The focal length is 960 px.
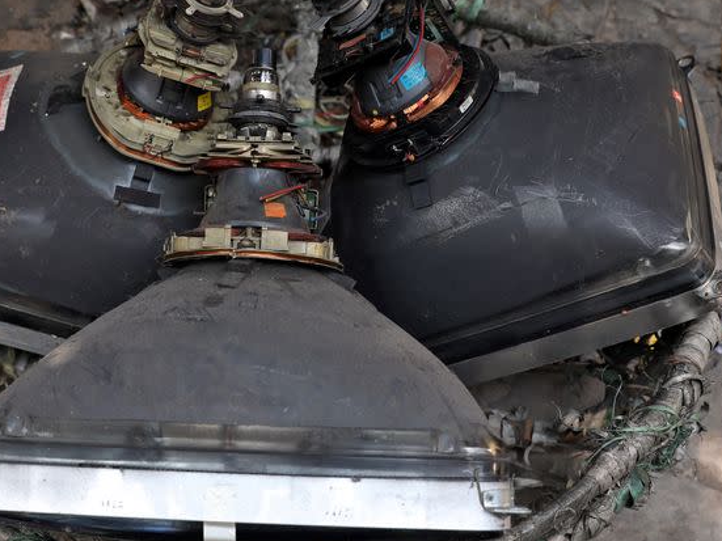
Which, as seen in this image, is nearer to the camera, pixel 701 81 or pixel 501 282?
pixel 501 282

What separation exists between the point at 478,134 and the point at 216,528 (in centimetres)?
103

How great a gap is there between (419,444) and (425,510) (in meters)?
0.10

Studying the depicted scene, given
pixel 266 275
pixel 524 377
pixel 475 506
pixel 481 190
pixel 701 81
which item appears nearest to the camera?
pixel 475 506

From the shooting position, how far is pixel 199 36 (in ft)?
6.42

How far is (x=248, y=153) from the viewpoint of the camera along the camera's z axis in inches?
71.7

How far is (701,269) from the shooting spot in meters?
1.92

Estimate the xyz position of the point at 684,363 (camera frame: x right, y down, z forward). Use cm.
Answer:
(65, 19, 198)

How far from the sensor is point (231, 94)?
88.7 inches

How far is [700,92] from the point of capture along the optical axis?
9.56ft

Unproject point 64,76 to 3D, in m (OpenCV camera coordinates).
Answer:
(-0.68, -0.45, 2.19)

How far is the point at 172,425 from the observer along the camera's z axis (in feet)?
4.55

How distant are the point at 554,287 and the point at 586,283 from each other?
2.4 inches

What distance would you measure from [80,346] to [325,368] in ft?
1.37

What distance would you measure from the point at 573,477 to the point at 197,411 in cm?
100

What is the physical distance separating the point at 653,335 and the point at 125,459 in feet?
4.21

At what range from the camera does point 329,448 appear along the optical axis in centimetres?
139

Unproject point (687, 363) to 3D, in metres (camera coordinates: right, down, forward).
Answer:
(0.65, 0.19, 1.98)

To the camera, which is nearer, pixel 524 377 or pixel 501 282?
pixel 501 282

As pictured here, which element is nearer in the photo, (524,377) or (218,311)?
(218,311)

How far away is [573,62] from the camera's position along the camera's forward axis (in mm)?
2152

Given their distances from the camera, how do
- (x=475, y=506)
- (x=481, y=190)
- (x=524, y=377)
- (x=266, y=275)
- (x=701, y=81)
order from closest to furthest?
(x=475, y=506) → (x=266, y=275) → (x=481, y=190) → (x=524, y=377) → (x=701, y=81)

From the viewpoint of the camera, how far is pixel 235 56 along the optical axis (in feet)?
6.66
